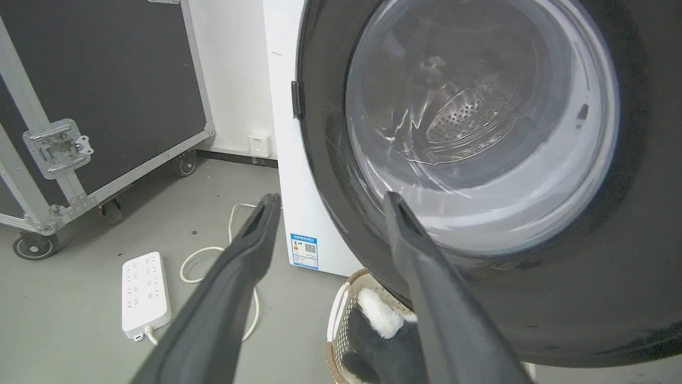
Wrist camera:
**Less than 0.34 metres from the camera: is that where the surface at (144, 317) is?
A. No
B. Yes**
A. No

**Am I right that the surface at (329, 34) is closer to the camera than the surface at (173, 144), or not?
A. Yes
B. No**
A. Yes

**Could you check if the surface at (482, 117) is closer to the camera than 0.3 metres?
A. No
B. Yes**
A. No

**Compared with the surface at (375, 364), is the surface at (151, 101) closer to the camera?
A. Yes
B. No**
B. No

